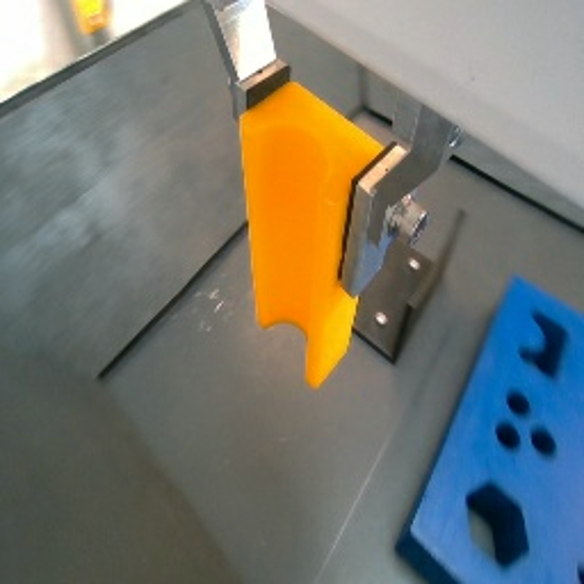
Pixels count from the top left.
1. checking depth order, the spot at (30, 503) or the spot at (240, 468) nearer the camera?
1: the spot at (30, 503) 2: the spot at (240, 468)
1
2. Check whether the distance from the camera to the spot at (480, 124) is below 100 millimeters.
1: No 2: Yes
2
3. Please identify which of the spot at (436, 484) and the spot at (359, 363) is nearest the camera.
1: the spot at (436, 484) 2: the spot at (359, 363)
1
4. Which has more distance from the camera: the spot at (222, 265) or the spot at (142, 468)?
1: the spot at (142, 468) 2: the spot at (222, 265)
2
